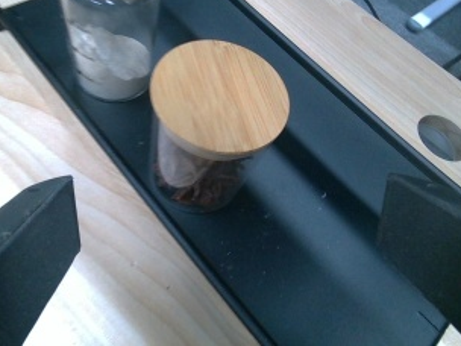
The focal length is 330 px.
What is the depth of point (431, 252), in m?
0.07
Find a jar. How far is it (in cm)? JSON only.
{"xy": [111, 8], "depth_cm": 18.0}
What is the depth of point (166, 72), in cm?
15.7
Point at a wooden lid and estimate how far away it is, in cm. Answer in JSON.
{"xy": [217, 90], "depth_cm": 15.8}
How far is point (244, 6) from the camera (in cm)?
31.6
